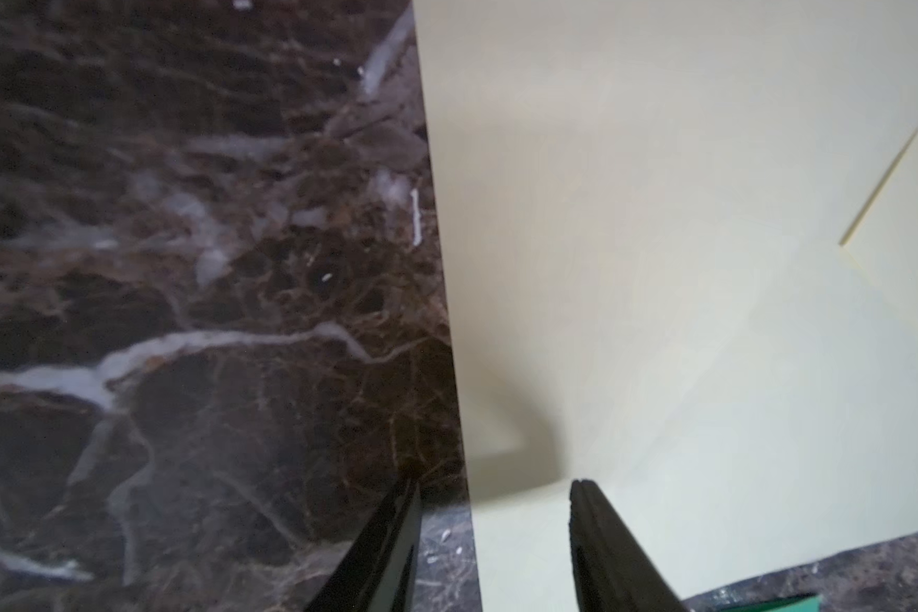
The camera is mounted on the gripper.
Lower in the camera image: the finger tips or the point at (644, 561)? the point at (644, 561)
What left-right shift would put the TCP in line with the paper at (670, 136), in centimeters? 4.6 cm right
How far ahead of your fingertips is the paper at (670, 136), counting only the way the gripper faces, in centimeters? about 3.7 cm
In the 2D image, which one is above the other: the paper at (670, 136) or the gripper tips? the paper at (670, 136)
